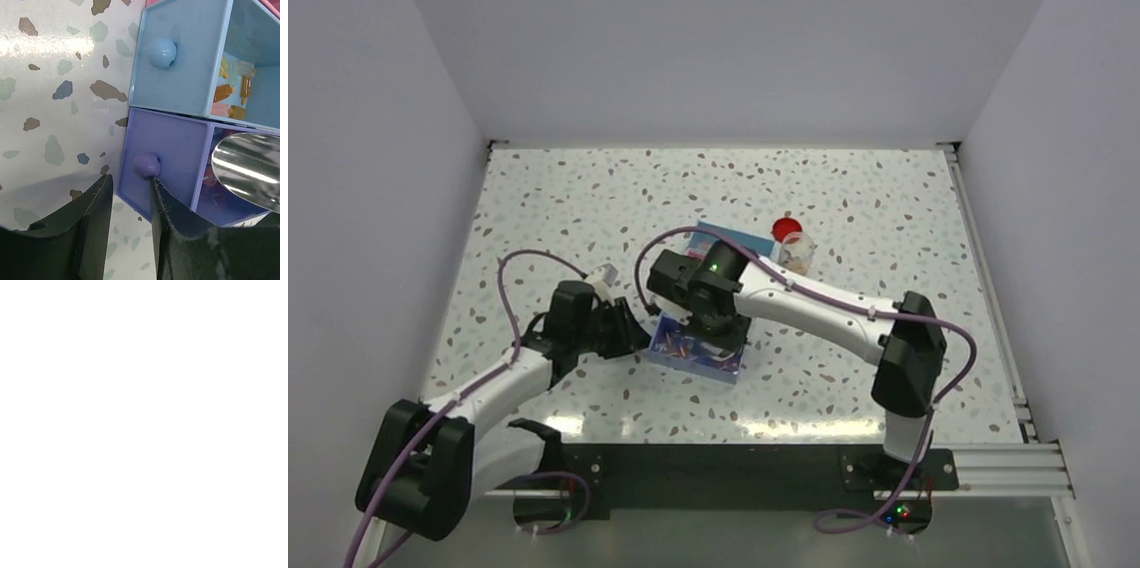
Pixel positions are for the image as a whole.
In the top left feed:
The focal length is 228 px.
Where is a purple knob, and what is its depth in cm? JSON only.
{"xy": [146, 165], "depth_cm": 14.5}
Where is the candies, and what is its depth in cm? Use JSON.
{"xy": [222, 93], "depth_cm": 23.1}
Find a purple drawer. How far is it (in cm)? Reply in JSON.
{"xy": [168, 158], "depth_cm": 13.9}
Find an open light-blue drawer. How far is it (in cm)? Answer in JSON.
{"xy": [180, 76], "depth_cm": 13.3}
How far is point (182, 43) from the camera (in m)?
0.13
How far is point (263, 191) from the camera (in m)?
0.18
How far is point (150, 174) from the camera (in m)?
0.14
